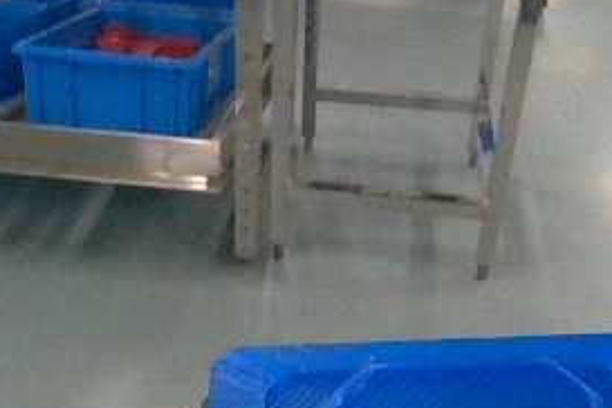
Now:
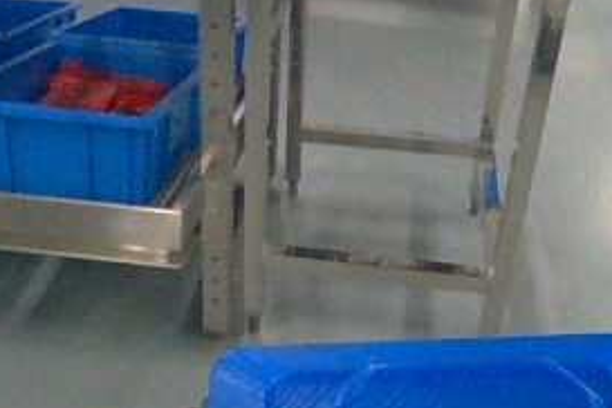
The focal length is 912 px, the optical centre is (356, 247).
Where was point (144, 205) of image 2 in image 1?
[188, 136]
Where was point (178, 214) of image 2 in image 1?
[216, 144]
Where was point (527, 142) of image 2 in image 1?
[516, 83]
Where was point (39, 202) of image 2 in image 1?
[97, 136]
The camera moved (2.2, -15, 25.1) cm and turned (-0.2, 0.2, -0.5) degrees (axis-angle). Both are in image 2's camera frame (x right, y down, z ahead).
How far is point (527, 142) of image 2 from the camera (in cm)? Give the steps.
In image 1: (516, 83)
Lens distortion: small
Without the rotation = (516, 83) rotated by (0.2, -0.2, 0.5) degrees = (514, 81)
Disparity in y = 81 - 142 = -61 px
Pixels from centre = 81 - 247 = -166 px
Depth = (focal length × move down - pixels from centre × move ahead) / disparity = (912 × (-15) - (-166) × 25.1) / (-61) = (-13680 - (-4166.6)) / (-61) = -9513.4 / (-61) = 156.0 cm
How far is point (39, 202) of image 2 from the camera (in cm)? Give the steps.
In image 1: (97, 136)
Lens distortion: small
Without the rotation = (97, 136) rotated by (0.2, -0.2, 0.5) degrees = (94, 130)
Disparity in y = 130 - 202 = -72 px
Pixels from centre = 130 - 247 = -117 px
Depth = (focal length × move down - pixels from centre × move ahead) / disparity = (912 × (-15) - (-117) × 25.1) / (-72) = (-13680 - (-2936.7)) / (-72) = -10743.3 / (-72) = 149.2 cm
